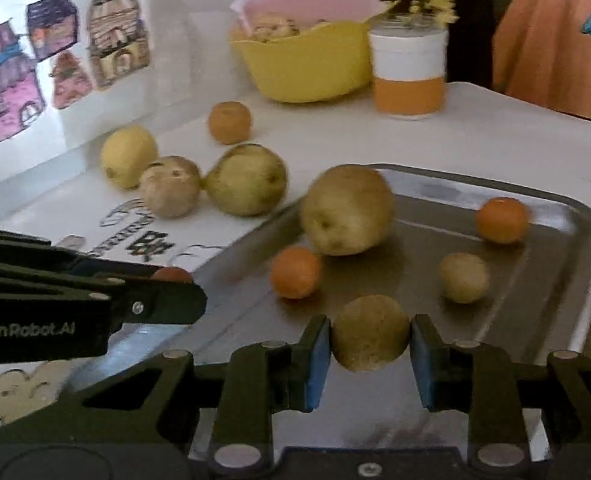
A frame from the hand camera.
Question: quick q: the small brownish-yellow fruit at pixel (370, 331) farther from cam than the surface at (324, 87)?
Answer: no

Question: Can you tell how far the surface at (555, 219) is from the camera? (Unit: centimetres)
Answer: 25.2 centimetres

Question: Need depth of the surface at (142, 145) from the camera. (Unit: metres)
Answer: 0.390 metres

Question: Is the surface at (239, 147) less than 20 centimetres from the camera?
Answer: no

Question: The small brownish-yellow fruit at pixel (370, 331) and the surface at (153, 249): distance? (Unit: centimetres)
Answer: 22.3 centimetres

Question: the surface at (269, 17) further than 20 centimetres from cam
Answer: yes

